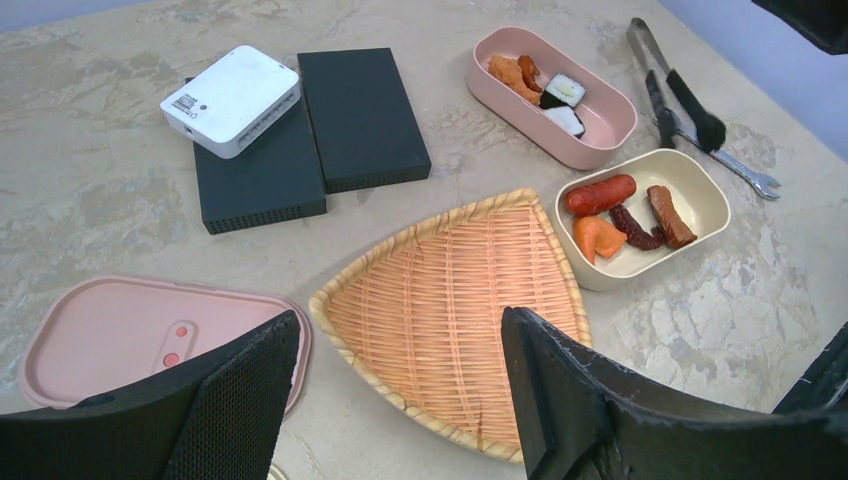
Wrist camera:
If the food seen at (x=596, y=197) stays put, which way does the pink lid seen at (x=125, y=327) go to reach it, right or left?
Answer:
Right
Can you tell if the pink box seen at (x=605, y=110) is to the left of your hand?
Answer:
No
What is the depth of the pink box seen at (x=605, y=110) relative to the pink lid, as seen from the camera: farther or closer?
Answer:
Farther
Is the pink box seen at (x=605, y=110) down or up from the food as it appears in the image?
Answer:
Up
